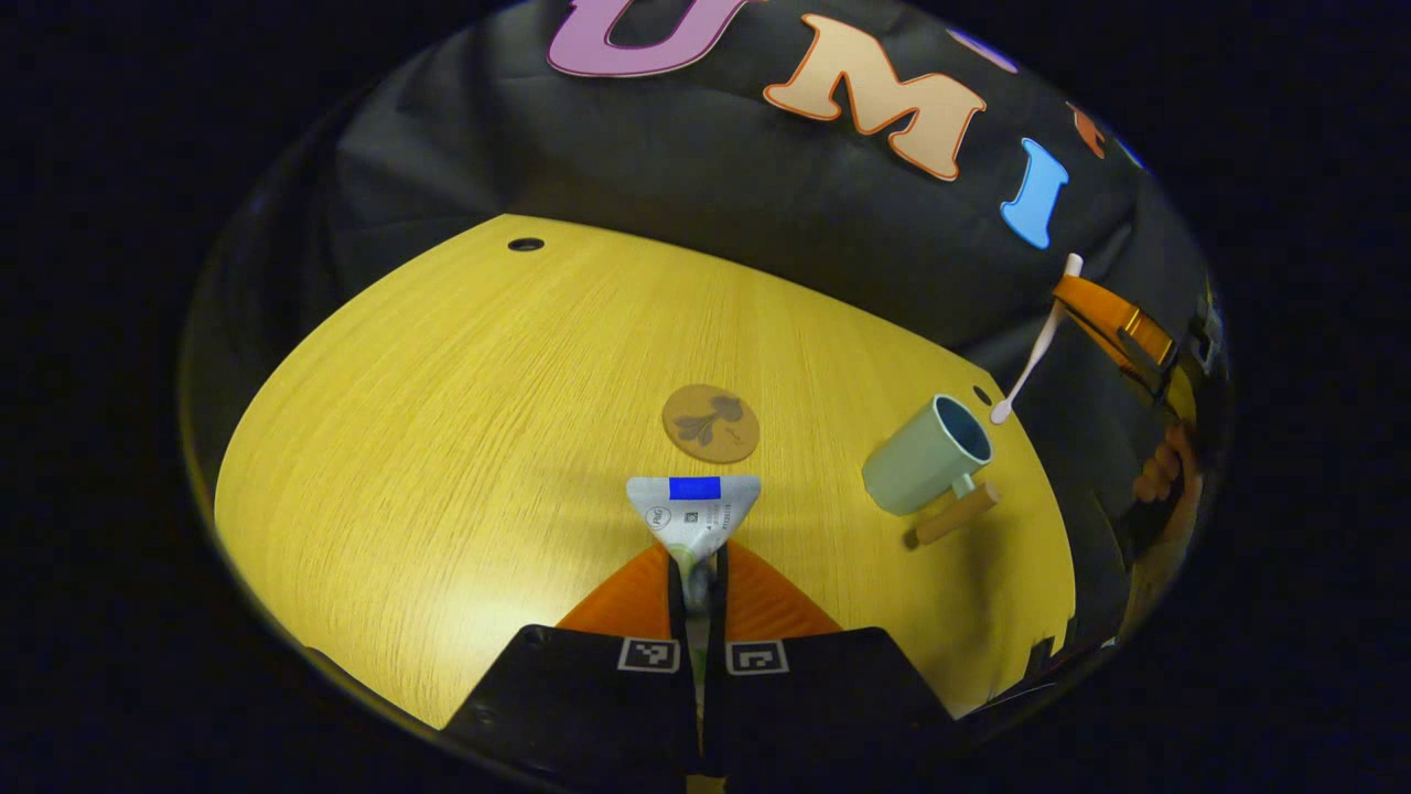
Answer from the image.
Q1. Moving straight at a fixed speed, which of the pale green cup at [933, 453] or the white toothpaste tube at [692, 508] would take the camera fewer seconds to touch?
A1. the white toothpaste tube

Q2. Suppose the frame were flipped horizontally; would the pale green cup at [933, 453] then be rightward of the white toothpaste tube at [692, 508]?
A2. no

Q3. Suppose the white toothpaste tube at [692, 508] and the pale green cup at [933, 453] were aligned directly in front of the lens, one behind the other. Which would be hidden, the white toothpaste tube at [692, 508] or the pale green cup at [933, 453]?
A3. the pale green cup

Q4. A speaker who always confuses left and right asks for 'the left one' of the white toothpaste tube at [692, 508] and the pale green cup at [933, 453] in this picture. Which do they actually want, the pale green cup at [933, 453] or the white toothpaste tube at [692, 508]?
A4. the pale green cup

